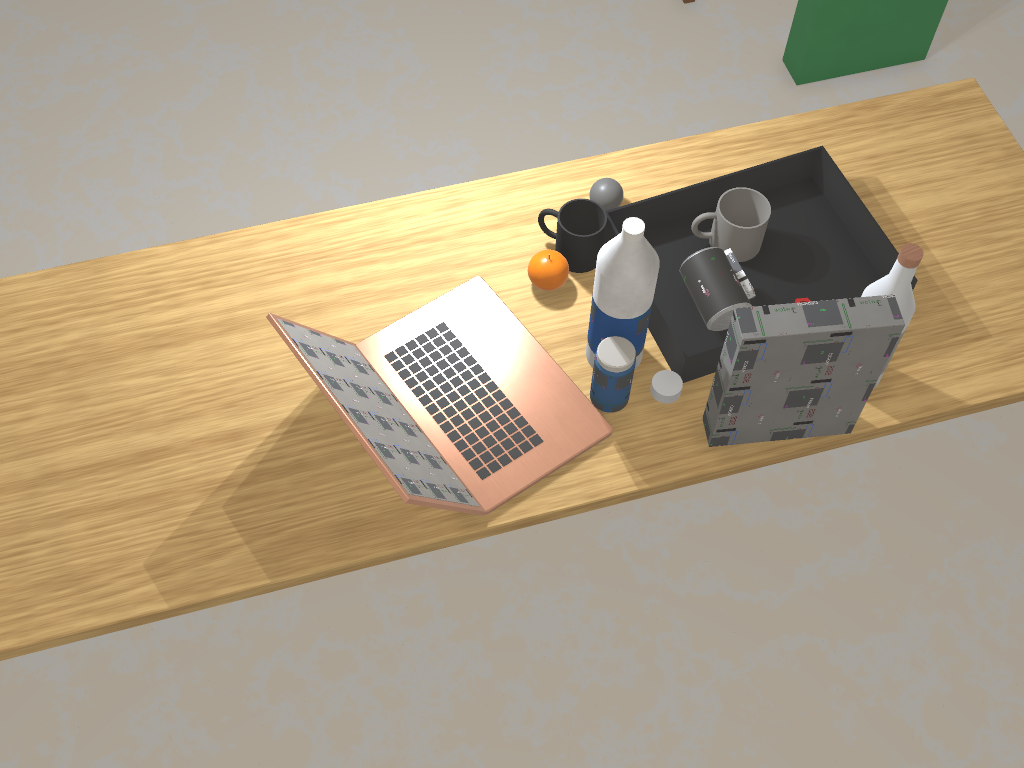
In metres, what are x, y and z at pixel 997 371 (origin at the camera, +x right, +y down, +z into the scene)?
(0.754, -0.019, 1.913)

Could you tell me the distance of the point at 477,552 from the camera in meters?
2.462

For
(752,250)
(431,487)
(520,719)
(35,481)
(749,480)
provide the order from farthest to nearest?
(749,480), (520,719), (752,250), (35,481), (431,487)

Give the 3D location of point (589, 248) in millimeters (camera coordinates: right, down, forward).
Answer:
(123, -214, 1950)

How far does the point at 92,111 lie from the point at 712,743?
2115mm

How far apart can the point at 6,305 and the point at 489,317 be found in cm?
76.5

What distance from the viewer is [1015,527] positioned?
2510 mm

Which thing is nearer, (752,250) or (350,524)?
(350,524)

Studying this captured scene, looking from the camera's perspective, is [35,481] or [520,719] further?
[520,719]

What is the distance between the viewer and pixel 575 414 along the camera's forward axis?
184.6 centimetres

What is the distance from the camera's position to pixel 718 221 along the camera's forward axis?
1970 millimetres

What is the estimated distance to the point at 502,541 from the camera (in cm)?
247.6

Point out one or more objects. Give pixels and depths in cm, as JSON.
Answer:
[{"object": "box", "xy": [799, 368], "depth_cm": 166.9}, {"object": "mug", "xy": [740, 213], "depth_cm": 203.6}]

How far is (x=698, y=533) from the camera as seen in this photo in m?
2.492

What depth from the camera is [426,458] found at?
5.705 feet

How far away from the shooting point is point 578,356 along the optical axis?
191.5 centimetres

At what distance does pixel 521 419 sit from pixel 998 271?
0.836 m

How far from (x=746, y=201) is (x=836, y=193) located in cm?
16.6
